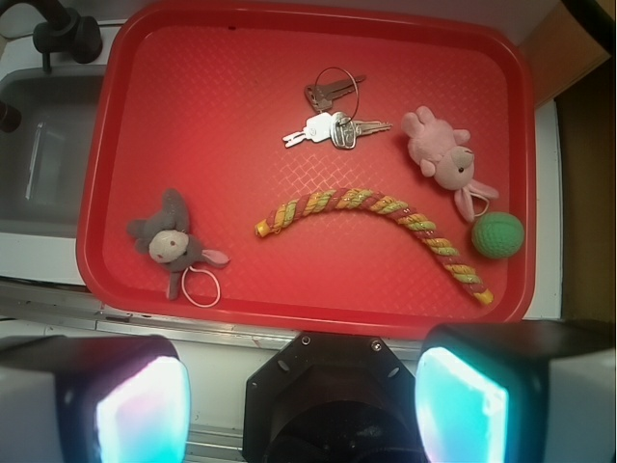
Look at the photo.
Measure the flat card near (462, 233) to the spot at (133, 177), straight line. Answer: not in view
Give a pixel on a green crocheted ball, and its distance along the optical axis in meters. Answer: (496, 234), 0.256m
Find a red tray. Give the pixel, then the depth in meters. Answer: (213, 115), 0.301m
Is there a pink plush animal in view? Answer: yes
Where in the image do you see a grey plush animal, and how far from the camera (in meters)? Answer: (171, 241), 0.265m
